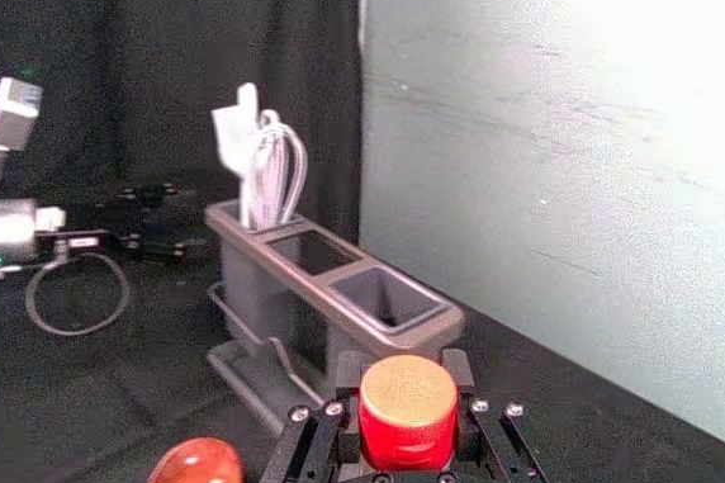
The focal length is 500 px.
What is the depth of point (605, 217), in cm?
75.2
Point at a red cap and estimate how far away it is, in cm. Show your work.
Location: (410, 398)
Edges: (359, 412), (455, 412)
Span in the image = 455 - 359 = 96 px
Real span ≈ 2.5 cm
Distance = focal length * real span / span in the image = 500 * 2.5 / 96 = 13.0 cm
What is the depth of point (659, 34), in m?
0.650
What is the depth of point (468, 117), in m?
0.888
